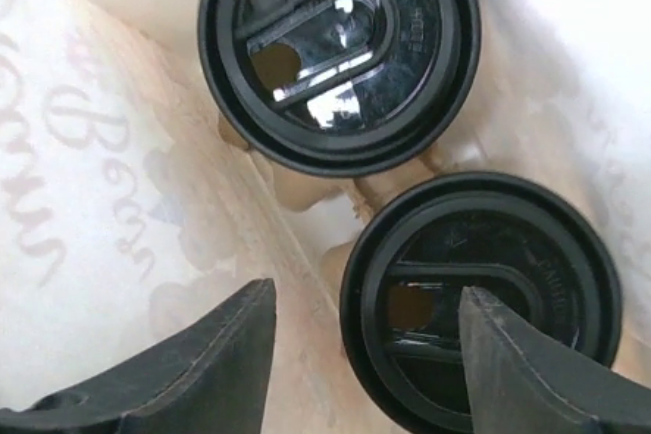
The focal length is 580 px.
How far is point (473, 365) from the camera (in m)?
0.13
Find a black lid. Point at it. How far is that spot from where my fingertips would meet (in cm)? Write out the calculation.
Where the fingertips would meet: pixel (364, 300), depth ≈ 14.9 cm
Black lid: pixel (495, 231), depth ≈ 16.8 cm
Forward = object depth − fingertip depth = 16.8 − 14.9 = 1.9 cm
Right of the fingertips ≈ 3.8 cm
Down from the fingertips ≈ -1.8 cm
Total distance = √(forward² + right² + down²) = √(1.9² + 3.8² + (-1.8)²) = 4.6 cm
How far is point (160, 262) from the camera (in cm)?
17.0
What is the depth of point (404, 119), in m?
0.17
